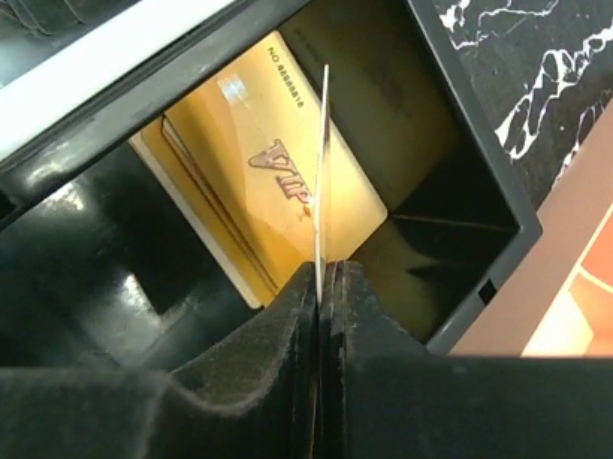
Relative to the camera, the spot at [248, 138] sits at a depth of 214 mm.
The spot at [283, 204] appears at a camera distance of 224 mm.
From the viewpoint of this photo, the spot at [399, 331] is 98 mm away.
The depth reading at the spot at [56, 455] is 32 mm.
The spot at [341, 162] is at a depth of 238 mm.
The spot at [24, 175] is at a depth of 118 mm.
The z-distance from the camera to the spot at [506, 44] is 295 mm.
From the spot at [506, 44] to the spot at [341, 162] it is 126 mm.
